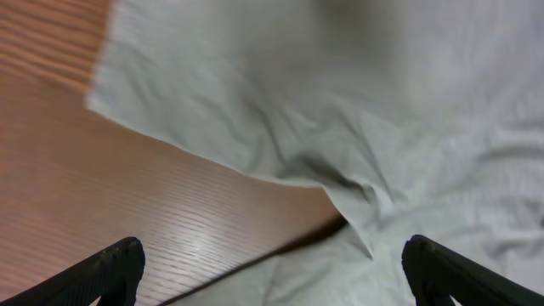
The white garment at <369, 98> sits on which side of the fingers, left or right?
Right.
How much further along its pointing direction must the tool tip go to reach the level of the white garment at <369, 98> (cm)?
18.8 centimeters.
